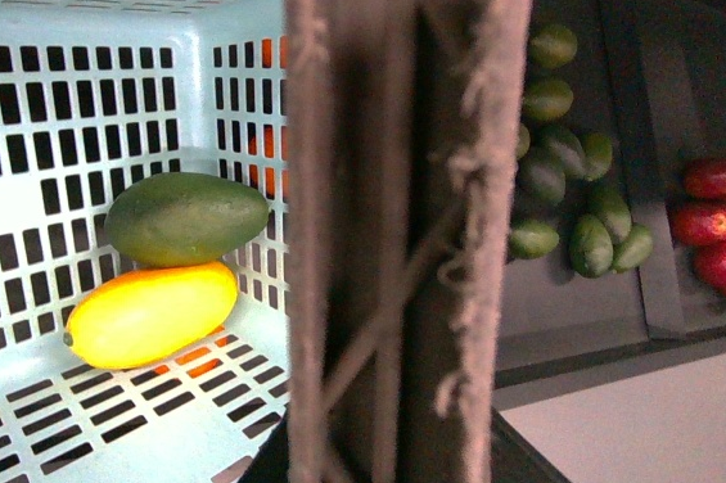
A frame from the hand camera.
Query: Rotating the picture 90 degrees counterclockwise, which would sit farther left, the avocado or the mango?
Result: the avocado
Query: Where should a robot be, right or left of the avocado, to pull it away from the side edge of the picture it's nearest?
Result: right
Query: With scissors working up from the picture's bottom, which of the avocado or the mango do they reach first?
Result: the mango
